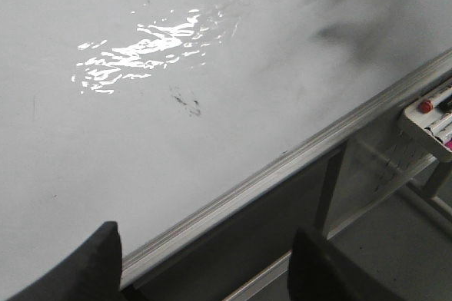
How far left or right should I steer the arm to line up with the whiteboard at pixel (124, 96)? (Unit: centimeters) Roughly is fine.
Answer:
My estimate is 5 cm left.
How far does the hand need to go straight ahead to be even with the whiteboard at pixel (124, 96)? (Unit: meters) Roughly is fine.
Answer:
About 0.16 m, forward only.
